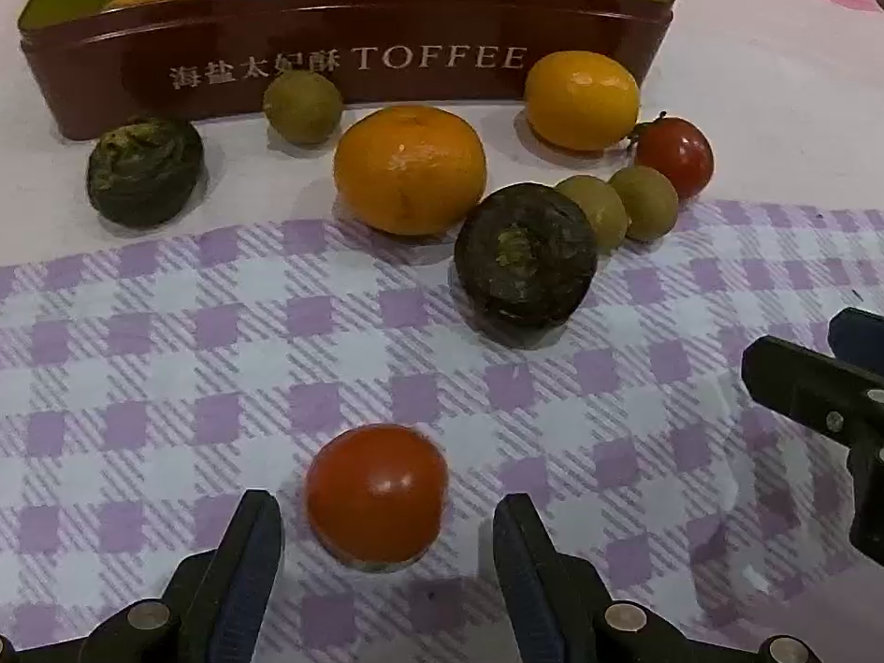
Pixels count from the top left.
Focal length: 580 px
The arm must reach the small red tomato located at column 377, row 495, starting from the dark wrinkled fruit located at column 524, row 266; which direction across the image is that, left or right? Left.
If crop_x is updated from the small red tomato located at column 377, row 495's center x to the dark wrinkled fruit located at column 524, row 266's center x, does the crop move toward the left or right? Right.
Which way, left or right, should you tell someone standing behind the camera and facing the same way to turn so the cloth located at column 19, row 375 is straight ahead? Left.
